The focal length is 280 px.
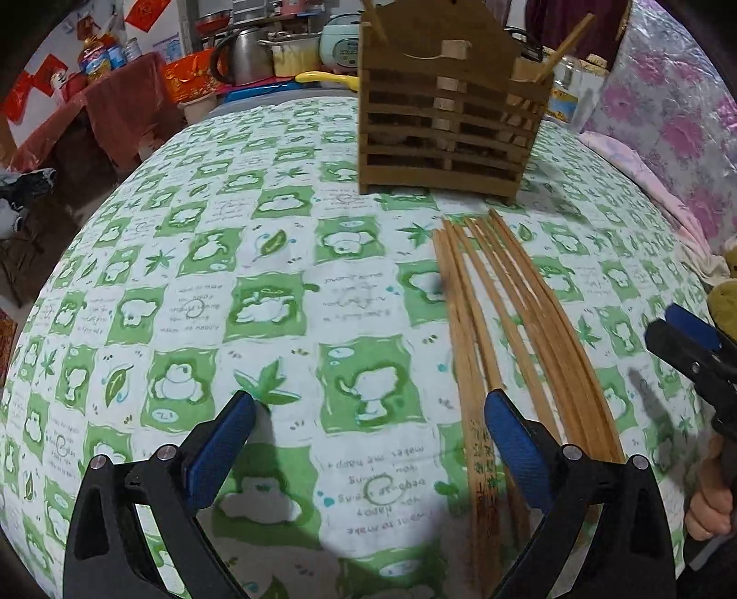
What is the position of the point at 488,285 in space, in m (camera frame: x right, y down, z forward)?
(0.071, -0.017, 0.158)

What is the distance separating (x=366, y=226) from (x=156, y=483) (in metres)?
0.18

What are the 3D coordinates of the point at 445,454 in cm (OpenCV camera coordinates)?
(3.1, 5.8, 10.4)

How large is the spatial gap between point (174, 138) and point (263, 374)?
51.7 centimetres

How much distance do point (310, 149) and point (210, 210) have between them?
0.417ft

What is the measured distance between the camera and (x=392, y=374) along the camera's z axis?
0.12 meters

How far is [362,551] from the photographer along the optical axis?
0.258 ft

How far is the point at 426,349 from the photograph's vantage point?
0.437 ft

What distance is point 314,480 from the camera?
0.10m

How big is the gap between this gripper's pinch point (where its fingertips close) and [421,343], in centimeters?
3.3

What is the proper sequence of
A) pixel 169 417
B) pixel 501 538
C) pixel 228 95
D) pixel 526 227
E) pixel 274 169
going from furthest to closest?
pixel 228 95 > pixel 274 169 > pixel 526 227 > pixel 169 417 > pixel 501 538

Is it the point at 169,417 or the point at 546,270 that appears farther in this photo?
the point at 546,270

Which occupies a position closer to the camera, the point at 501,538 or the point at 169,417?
the point at 501,538

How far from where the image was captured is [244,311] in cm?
13.9

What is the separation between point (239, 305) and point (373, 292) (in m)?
0.07

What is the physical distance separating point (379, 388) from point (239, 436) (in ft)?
0.20

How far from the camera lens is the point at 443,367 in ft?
0.42

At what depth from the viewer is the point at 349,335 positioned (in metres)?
0.14

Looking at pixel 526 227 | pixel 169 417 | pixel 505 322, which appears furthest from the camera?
pixel 526 227

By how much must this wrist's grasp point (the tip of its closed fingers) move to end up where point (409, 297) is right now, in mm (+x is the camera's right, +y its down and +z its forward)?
(21, -43, 20)

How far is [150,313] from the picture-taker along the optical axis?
0.13 meters

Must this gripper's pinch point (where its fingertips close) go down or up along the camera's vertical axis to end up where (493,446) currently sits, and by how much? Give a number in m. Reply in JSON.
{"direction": "down", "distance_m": 0.023}

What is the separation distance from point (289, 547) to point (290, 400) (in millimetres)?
63

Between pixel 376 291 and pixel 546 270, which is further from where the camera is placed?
pixel 546 270

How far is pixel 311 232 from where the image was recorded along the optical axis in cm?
17.7

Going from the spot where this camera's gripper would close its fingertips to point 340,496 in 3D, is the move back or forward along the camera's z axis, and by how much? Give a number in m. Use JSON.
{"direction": "back", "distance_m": 0.039}

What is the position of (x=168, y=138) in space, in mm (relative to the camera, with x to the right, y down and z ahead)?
(-1424, -1242, 1330)
